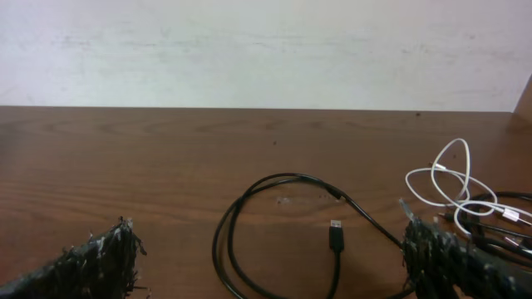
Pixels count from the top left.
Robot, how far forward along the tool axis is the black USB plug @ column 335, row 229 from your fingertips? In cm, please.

17.1

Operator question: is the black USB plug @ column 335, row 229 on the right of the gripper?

yes

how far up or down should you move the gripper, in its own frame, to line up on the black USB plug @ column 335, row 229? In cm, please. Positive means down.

14.2

